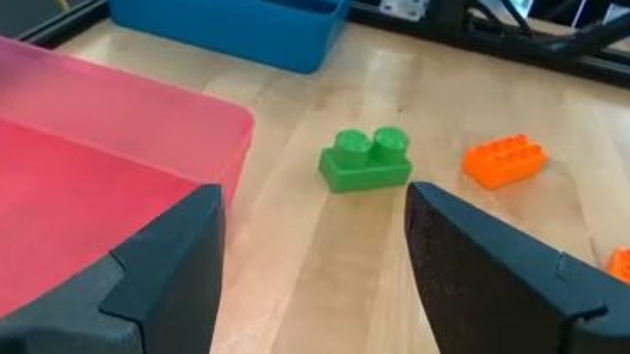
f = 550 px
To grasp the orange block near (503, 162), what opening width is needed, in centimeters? about 3.6 centimeters
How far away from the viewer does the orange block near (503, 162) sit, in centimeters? about 43.5 centimeters
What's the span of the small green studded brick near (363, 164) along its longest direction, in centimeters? about 6.4 centimeters
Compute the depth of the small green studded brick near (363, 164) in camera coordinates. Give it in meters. about 0.407 meters
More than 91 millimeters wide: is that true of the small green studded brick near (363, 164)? no
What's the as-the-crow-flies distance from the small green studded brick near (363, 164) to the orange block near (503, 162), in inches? about 4.7 inches
